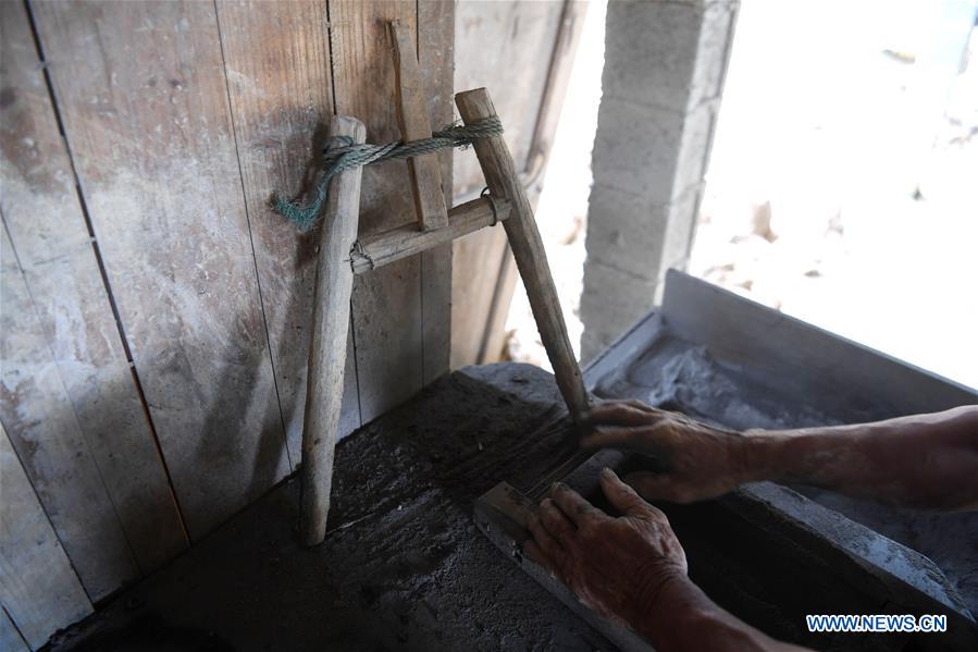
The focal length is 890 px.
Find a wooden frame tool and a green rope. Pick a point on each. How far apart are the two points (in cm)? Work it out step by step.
Wooden frame tool: pixel (401, 245), depth ≈ 95.3 cm
Green rope: pixel (374, 155), depth ≈ 90.0 cm
Gap in the image plane ≈ 8.9 cm
Depth gap = 95.3 − 90.0 = 5.3 cm
Straight-line distance = √(gap in the image plane² + depth gap²) = √(8.9² + 5.3²) = 10.4 cm
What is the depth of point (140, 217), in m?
0.800
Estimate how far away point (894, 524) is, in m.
1.137
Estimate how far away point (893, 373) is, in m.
1.220
